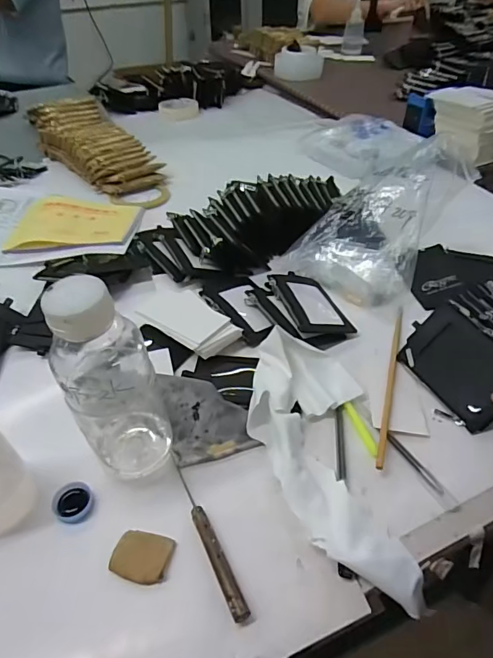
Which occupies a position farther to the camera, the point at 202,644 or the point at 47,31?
the point at 47,31

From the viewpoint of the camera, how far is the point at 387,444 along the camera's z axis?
40.4 cm

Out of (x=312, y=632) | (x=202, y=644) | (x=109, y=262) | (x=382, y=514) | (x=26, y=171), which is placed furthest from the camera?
(x=26, y=171)

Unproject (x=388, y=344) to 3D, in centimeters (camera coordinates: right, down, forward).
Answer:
(16.1, 1.7, 51.2)

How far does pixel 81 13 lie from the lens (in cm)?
163.4

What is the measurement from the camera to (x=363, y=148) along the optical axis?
31.70 inches

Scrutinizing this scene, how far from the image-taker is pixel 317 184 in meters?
0.675

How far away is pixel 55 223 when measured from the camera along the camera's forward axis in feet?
2.183

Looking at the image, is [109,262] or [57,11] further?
[57,11]

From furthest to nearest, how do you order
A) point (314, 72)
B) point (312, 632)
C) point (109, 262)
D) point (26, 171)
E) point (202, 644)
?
point (314, 72) → point (26, 171) → point (109, 262) → point (202, 644) → point (312, 632)

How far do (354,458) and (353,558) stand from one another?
89mm

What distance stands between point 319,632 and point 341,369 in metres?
0.231

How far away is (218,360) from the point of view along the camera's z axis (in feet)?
1.583

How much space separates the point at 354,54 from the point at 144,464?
164.8 centimetres

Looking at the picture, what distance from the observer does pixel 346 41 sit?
1.541m

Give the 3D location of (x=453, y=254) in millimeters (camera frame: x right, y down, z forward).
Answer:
(280, -101, 613)

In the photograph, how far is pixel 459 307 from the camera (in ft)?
1.542

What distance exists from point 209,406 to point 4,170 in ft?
2.267

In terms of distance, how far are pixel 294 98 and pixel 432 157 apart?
580mm

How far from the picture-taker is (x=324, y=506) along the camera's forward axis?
0.363 meters

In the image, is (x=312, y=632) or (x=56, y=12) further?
(x=56, y=12)

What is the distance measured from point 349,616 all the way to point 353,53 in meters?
1.723

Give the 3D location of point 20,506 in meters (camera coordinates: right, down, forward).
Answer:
(-0.181, 0.142, 0.362)
